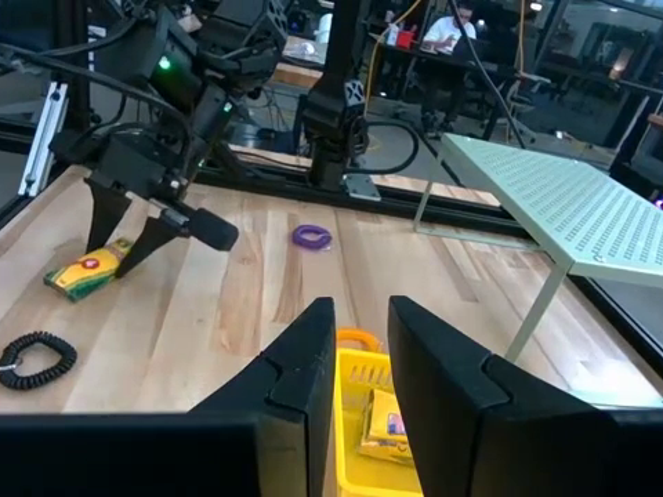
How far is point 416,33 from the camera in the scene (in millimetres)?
3506

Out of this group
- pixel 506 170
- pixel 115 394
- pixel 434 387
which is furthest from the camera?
pixel 506 170

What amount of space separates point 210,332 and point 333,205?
339 mm

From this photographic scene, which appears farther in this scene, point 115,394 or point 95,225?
point 95,225

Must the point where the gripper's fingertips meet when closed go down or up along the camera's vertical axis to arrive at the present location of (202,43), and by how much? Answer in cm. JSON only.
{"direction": "up", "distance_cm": 20.2}

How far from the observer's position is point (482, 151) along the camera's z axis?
57.4cm

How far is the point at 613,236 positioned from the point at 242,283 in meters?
0.362

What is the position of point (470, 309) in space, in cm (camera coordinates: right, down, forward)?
(16.5, 7.3, 53.5)

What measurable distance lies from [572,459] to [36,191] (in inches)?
24.36

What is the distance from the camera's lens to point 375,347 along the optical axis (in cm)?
43.0

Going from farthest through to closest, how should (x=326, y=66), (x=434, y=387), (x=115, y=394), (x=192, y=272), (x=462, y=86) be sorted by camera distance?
1. (x=462, y=86)
2. (x=326, y=66)
3. (x=192, y=272)
4. (x=115, y=394)
5. (x=434, y=387)

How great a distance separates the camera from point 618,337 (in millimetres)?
557

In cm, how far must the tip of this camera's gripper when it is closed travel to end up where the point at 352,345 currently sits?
33.2

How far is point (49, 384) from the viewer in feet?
1.052

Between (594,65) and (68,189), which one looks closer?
(68,189)

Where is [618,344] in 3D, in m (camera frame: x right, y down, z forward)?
(0.348, 0.117, 0.544)

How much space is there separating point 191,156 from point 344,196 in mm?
310

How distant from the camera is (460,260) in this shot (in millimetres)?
638

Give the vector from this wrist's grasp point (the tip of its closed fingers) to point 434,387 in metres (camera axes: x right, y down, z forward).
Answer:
(0.008, 0.006, -0.031)

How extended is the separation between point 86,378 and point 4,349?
0.063 meters

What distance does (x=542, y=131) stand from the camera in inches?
160.37

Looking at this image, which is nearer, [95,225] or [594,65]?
[95,225]

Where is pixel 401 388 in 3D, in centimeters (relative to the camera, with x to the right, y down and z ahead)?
(1.5, 3.0, 9.7)

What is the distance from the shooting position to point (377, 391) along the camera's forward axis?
0.345m

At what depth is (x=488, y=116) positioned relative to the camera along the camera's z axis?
382.7cm

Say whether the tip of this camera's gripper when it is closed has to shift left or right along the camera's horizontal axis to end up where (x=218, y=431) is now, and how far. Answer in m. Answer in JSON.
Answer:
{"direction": "left", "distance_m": 0.019}

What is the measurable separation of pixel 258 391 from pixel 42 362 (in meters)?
0.345
